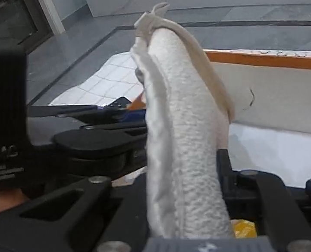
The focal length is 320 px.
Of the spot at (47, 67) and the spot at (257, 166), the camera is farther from the spot at (47, 67).
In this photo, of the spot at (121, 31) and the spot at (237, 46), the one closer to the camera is the spot at (237, 46).
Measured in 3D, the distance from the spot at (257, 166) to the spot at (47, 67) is 185 cm.
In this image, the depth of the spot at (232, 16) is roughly 163 cm.
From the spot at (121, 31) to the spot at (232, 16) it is 74 cm.
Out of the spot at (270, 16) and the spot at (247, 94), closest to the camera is the spot at (247, 94).
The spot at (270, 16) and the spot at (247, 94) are 130 cm apart.
